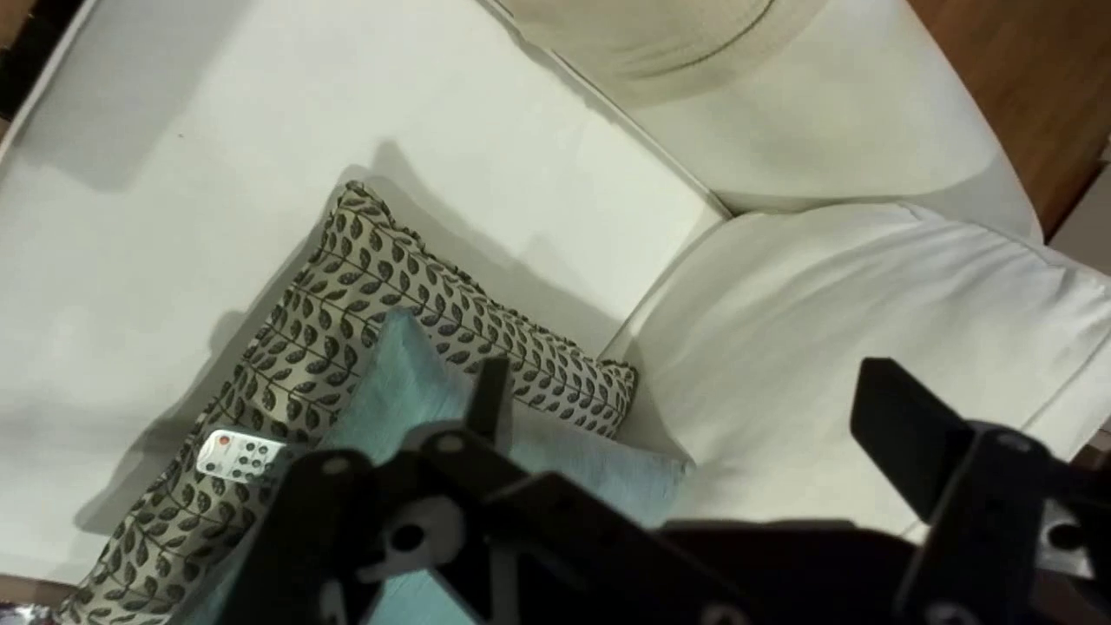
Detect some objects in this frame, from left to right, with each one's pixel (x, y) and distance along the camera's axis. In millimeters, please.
white sofa: [172, 170], 573 mm
white remote control: [235, 455], 534 mm
leaf patterned pillow: [303, 367], 564 mm
teal pillow: [404, 385], 467 mm
white cushion: [749, 355], 694 mm
white cushion: [792, 104], 638 mm

